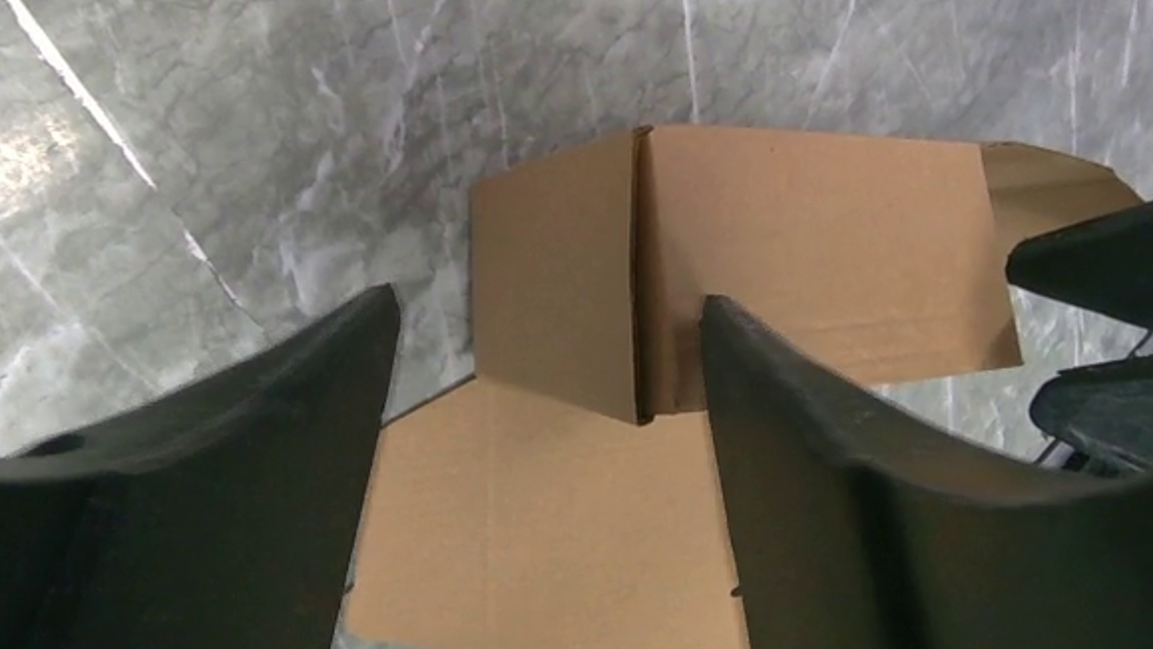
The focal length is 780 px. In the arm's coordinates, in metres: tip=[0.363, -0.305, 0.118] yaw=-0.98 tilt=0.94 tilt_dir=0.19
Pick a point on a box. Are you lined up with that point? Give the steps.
Box: at (546, 540)
Where the gripper would land if lowered vertically: (404, 259)
Gap right in the picture ~ 0.050 m
Gap up in the picture ~ -0.100 m
Picture right, in the arm's axes = (cos(yaw), sin(yaw)) = (cos(-0.98), sin(-0.98)) = (0.557, -0.830)
Picture up, in the arm's axes = (-sin(yaw), cos(yaw)) = (0.830, 0.557)
Move = gap right * picture right + gap up * picture up = 0.050 * (0.557, -0.830) + (-0.100) * (0.830, 0.557) = (-0.055, -0.097) m
New position = tip + move = (0.363, -0.305) + (-0.055, -0.097) = (0.308, -0.402) m
Distance to move = sqrt((-0.055)**2 + (-0.097)**2) = 0.112 m
Lined up (within 0.02 m)? 0.112 >= 0.02, so no
